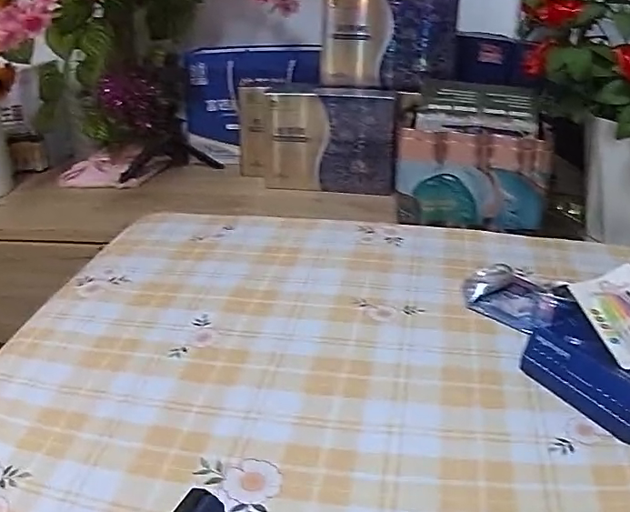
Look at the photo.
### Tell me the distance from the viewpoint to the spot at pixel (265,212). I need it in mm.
850mm

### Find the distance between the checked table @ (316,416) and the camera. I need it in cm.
39.3cm

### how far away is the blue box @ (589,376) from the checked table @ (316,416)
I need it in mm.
204mm

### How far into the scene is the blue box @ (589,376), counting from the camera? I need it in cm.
36.9cm

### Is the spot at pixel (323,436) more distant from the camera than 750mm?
no

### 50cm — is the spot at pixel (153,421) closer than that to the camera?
yes

